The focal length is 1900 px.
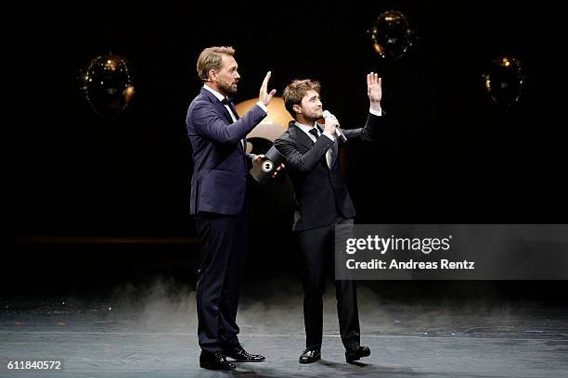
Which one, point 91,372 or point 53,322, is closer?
point 91,372

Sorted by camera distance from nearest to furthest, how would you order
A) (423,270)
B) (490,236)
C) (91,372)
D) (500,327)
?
(91,372) → (500,327) → (423,270) → (490,236)

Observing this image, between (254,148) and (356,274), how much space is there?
1627 millimetres

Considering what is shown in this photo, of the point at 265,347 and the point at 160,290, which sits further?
the point at 160,290

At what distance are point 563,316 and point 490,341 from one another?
2.34 metres

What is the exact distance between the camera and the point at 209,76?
9.17 m

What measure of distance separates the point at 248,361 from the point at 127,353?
30.9 inches

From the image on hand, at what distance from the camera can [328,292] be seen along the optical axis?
15.8 m

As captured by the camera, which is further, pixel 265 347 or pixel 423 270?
pixel 423 270

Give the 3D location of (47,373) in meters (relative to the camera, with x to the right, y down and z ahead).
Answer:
(-1.07, 0.84, 8.59)

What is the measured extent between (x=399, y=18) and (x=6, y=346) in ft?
28.0

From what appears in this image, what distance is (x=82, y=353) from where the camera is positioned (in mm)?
9734

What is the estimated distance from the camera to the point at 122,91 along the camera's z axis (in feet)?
59.9

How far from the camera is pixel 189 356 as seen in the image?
9.63 metres

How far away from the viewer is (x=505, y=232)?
23.3 m

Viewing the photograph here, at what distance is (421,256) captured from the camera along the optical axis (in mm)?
20437

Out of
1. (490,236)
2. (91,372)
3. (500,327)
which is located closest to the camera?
(91,372)

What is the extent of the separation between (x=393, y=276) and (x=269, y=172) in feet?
29.5

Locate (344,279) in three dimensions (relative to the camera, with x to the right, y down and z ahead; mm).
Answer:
(294, 438, 9187)

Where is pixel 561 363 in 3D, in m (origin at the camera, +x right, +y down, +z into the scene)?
(1.33, 0.84, 9.10)

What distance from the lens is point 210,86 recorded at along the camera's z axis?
9211 millimetres

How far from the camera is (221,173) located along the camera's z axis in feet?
29.4

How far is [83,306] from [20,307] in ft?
1.50
